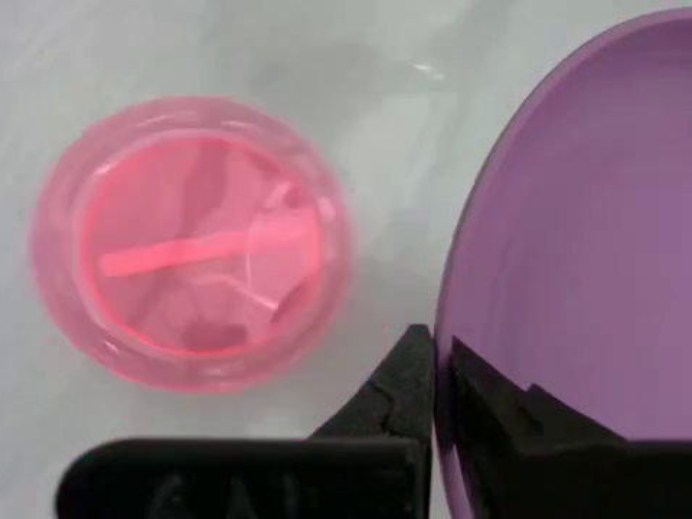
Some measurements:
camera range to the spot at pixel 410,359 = 8.5 cm
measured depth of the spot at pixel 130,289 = 25.1 cm
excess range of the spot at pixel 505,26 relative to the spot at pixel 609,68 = 22.9 cm
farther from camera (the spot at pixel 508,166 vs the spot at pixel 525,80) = the spot at pixel 525,80
